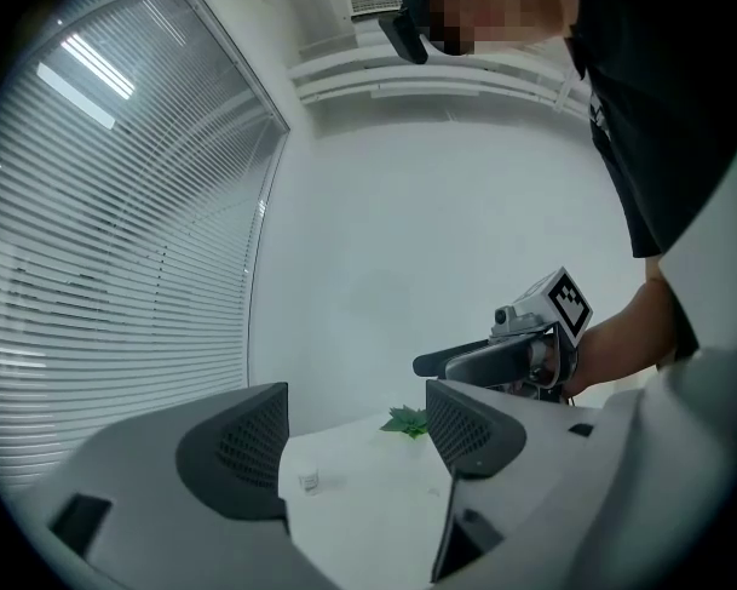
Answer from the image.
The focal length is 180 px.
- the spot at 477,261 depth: 0.836m
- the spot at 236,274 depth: 0.679m
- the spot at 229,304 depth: 0.638m
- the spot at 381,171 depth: 1.038m
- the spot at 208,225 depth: 0.526m
